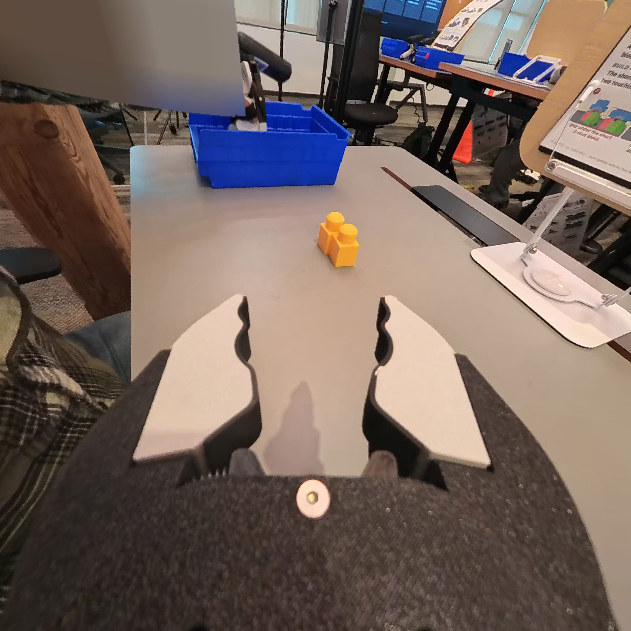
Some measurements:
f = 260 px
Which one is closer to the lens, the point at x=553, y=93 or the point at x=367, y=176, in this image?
The point at x=553, y=93.
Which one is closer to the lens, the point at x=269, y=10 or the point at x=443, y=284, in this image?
The point at x=443, y=284.
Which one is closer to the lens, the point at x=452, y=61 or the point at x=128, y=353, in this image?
The point at x=128, y=353.
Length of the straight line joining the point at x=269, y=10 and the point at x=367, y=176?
497.8 centimeters.
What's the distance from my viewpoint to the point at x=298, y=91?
427.6 centimeters.
